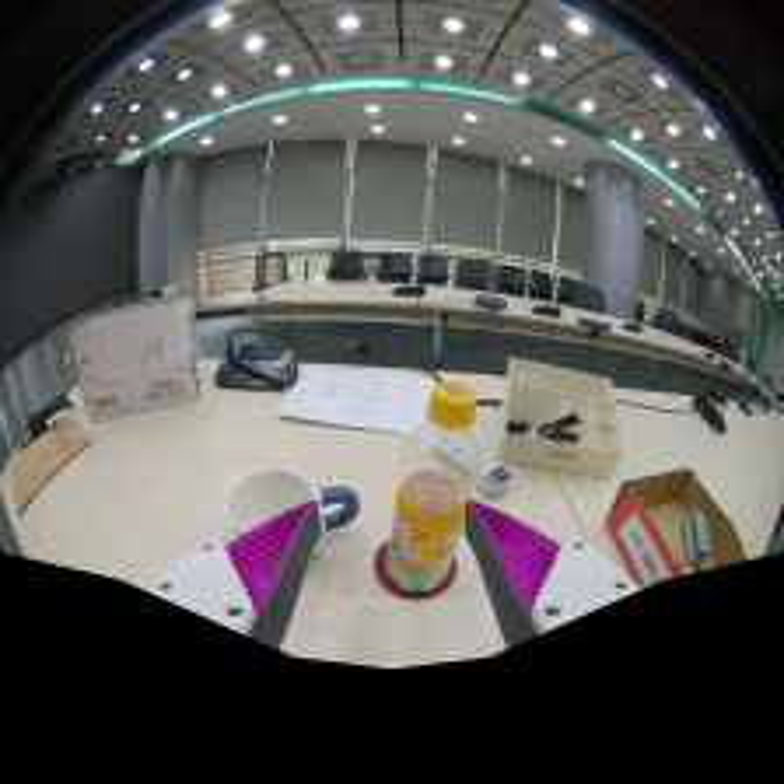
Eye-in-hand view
Operator: I need the width of the yellow-capped bottle.
Robot: About 4.6 centimeters across.
Operator: which is nearer, the yellow-capped bottle or the red disc
Robot: Should be the yellow-capped bottle.
